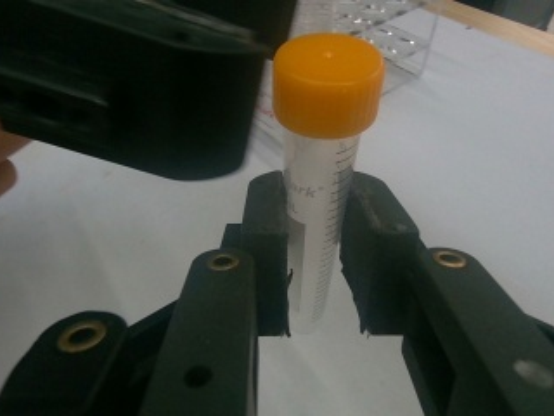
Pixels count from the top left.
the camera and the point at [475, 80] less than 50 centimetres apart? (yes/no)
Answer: yes
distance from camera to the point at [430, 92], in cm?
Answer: It's roughly 31.4 centimetres from the lens.
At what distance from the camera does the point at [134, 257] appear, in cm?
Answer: I'd estimate 21.5 centimetres.
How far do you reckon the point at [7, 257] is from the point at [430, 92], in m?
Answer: Roughly 0.325 metres in a straight line.
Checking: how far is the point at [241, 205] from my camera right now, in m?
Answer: The point at [241, 205] sits about 0.237 metres away.
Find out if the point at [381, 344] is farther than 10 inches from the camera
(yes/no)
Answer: no
